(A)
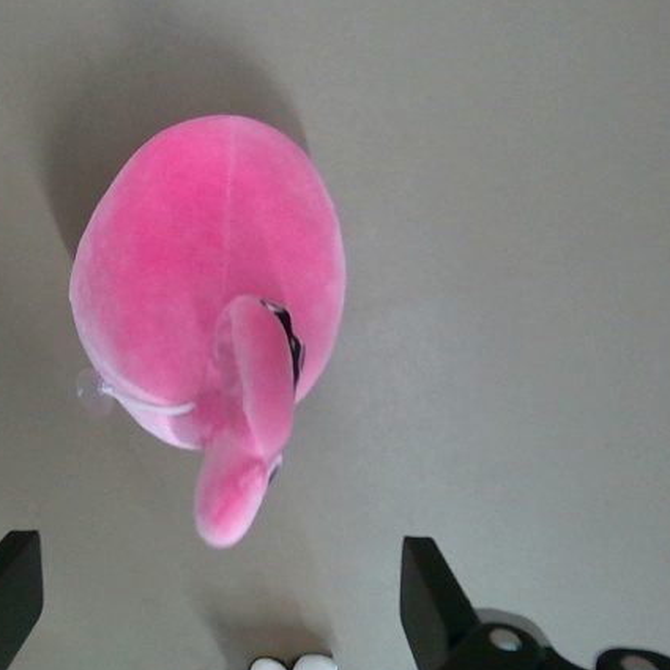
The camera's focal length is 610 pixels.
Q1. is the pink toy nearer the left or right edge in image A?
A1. left

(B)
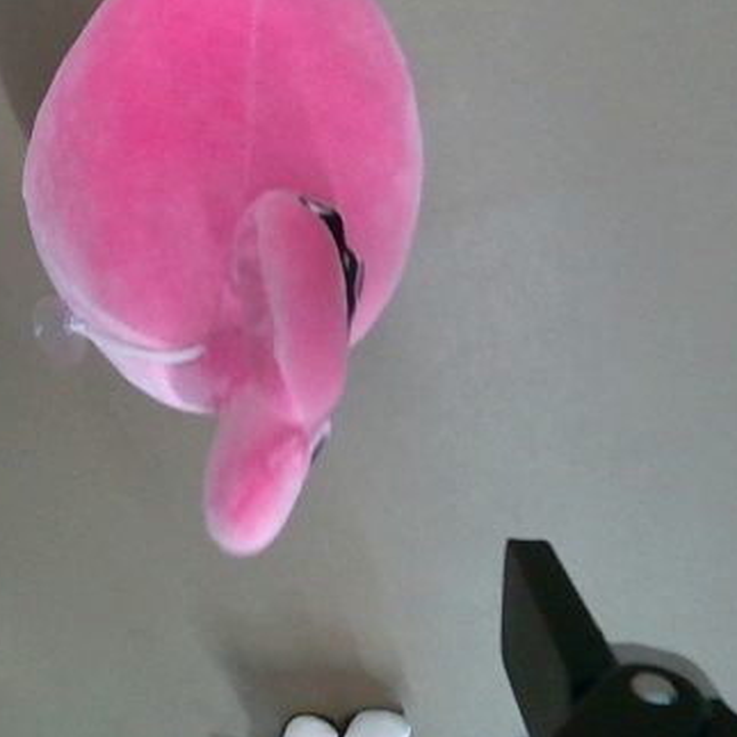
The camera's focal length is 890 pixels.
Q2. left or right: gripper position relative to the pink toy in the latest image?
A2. right

